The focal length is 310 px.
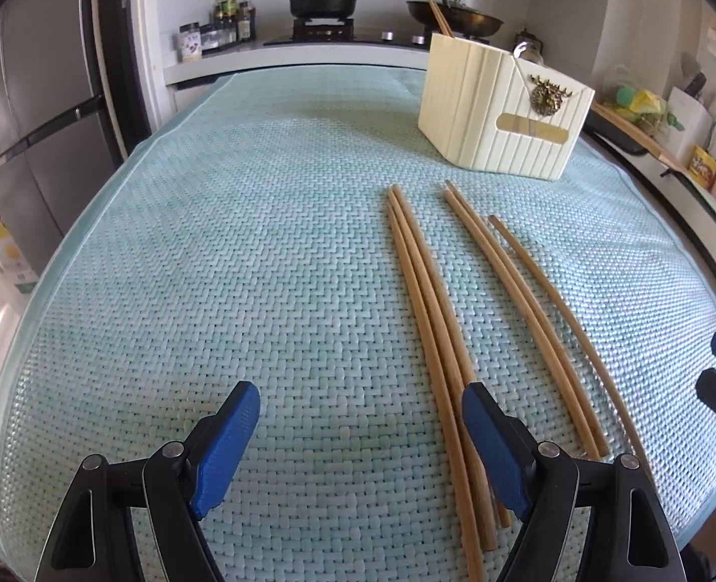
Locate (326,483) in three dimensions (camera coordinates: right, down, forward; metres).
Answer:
(-0.013, 0.075, 0.105)

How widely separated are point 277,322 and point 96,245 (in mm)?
185

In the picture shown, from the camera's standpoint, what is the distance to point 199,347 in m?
0.141

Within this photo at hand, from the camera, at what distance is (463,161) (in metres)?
0.269

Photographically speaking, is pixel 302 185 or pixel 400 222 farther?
pixel 302 185

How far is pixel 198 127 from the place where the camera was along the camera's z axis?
334 millimetres

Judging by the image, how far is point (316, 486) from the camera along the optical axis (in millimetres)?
104

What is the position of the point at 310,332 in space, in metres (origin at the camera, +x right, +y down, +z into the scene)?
(-0.024, 0.020, 0.151)

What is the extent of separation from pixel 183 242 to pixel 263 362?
0.114m

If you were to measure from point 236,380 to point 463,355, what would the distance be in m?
0.108

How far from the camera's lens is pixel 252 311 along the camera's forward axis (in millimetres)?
157

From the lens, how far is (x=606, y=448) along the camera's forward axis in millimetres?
103

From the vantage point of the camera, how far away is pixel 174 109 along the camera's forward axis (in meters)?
0.612

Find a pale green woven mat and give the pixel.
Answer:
[211,273]

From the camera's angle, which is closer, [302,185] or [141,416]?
[141,416]

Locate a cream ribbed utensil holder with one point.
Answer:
(502, 117)

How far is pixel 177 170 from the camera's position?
0.257 meters

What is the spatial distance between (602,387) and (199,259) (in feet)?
0.846

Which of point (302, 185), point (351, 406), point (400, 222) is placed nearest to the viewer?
point (351, 406)
